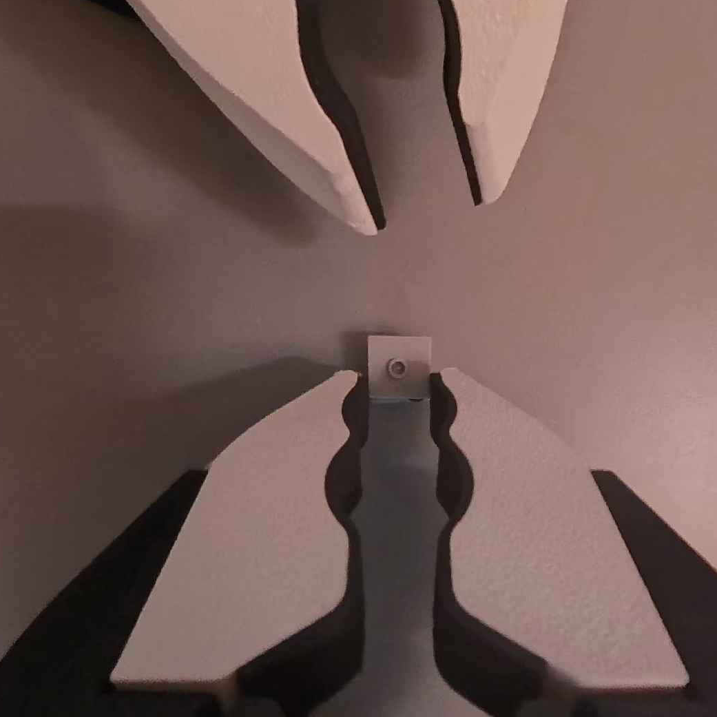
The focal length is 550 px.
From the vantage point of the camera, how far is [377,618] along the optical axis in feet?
0.514

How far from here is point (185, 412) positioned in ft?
0.539

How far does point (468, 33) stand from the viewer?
89 millimetres

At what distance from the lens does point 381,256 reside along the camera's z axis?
0.523 ft

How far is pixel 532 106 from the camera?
100 millimetres

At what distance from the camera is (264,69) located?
0.316 ft

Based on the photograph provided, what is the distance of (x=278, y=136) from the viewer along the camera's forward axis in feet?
0.340
